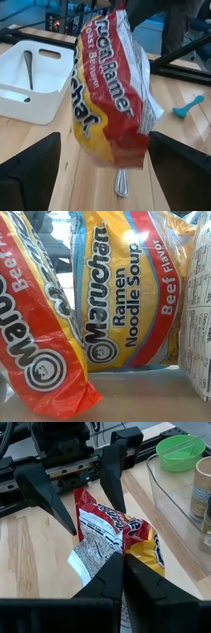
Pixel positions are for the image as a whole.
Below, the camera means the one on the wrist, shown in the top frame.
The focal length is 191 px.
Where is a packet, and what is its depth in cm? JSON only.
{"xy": [112, 88], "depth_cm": 10.5}
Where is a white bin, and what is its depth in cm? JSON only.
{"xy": [28, 82], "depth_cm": 45.4}
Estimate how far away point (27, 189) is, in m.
0.061
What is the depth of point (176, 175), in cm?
7.9
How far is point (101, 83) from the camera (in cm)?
10.8
